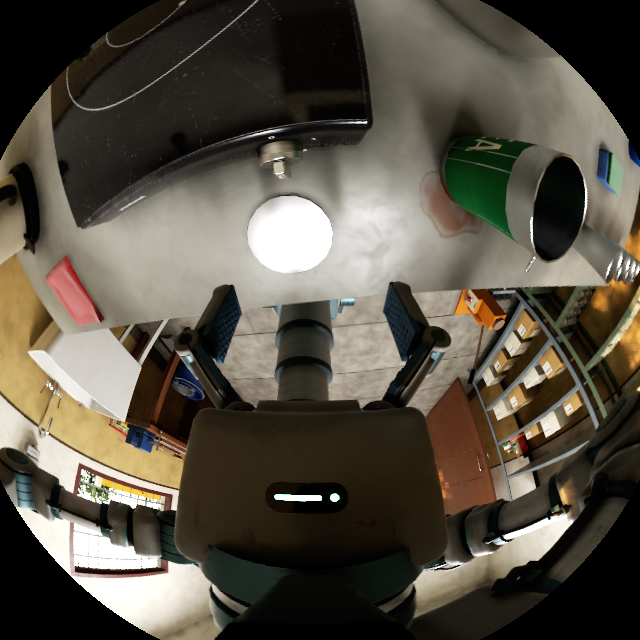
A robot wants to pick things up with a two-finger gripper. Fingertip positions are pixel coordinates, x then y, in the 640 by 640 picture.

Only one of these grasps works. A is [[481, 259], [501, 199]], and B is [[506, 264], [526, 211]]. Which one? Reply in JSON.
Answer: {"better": "B", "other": "finger_hits_object"}

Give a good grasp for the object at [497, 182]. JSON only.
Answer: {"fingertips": [[499, 236], [534, 134]]}

